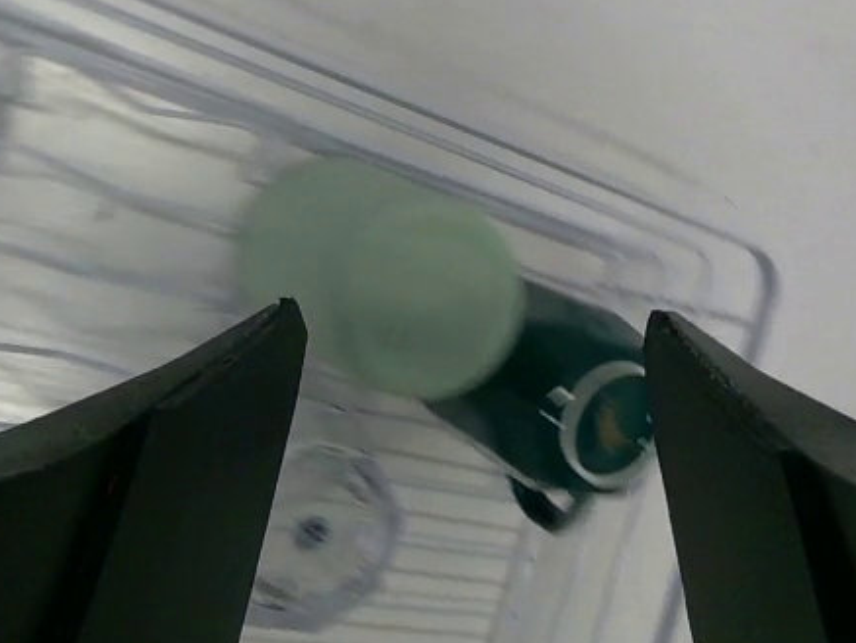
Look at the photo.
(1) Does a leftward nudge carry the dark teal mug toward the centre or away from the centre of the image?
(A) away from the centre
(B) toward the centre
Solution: B
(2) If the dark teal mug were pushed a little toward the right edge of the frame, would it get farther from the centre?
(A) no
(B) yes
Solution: B
